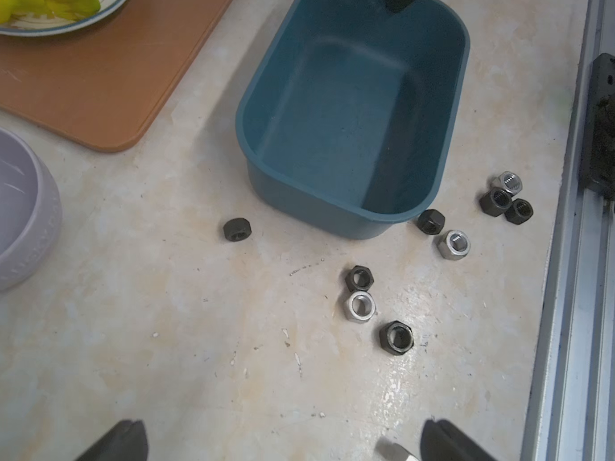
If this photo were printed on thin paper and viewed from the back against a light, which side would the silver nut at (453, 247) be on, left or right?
left

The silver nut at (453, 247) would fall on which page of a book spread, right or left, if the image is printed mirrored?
left

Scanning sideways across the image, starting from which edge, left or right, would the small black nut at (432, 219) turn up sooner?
right

